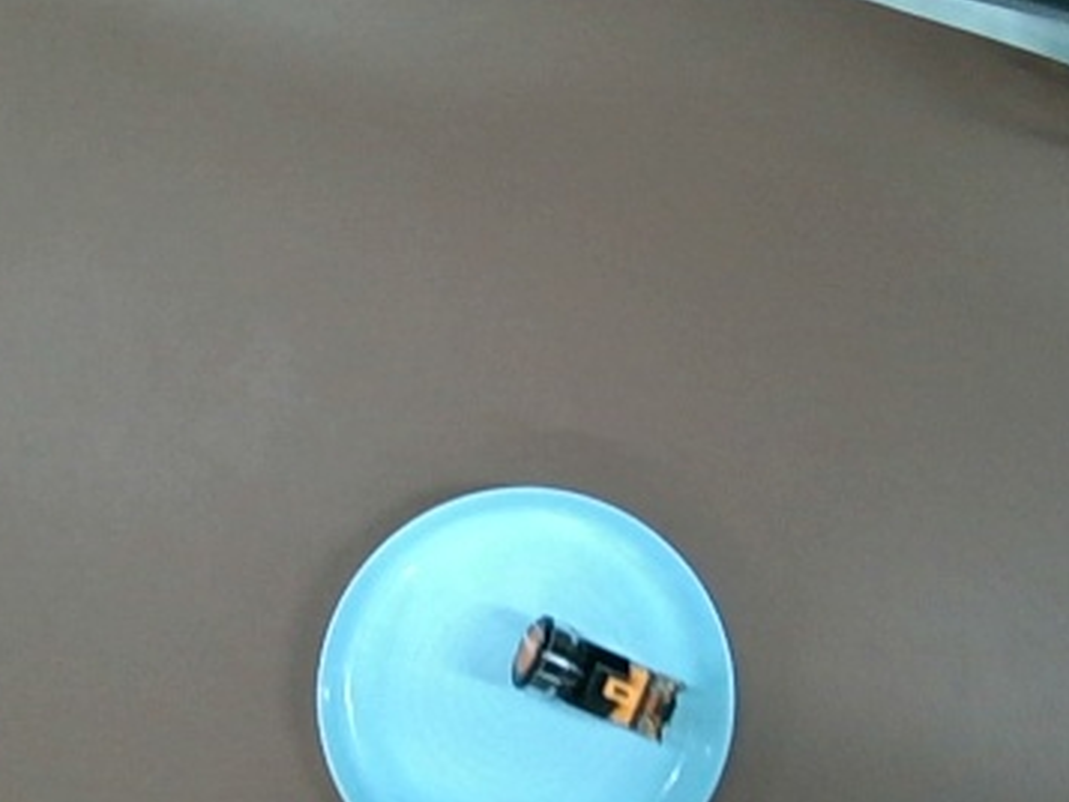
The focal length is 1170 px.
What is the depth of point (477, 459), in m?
0.540
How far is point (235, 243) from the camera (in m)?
0.547
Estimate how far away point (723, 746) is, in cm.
51.4
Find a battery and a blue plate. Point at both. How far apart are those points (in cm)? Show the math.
Battery: pixel (597, 683), depth ≈ 49.6 cm
Blue plate: pixel (447, 800), depth ≈ 52.3 cm
Difference in the image plane ≈ 8.5 cm
Depth difference = 52.3 - 49.6 = 2.7 cm
Distance = √(difference in the image plane² + depth difference²) = √(8.5² + 2.7²) = 8.9 cm
